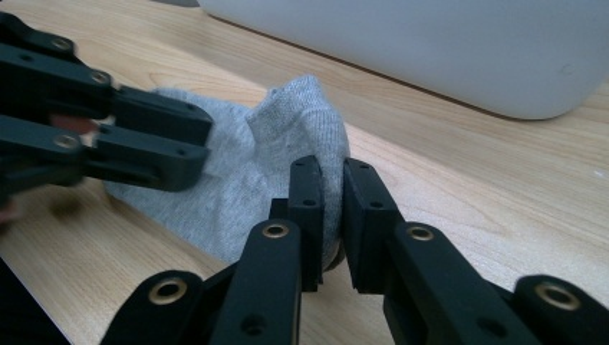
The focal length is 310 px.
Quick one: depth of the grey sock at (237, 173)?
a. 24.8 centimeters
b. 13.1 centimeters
b
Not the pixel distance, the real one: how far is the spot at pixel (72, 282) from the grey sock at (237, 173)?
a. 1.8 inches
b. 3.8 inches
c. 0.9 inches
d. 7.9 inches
b
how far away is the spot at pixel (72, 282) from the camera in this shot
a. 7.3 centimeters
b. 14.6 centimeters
b
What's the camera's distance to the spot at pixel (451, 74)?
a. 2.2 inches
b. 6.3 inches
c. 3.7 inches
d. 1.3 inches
b
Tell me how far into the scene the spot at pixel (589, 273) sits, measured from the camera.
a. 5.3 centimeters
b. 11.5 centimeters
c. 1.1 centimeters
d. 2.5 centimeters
b
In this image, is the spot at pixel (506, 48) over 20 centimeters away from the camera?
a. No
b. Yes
a
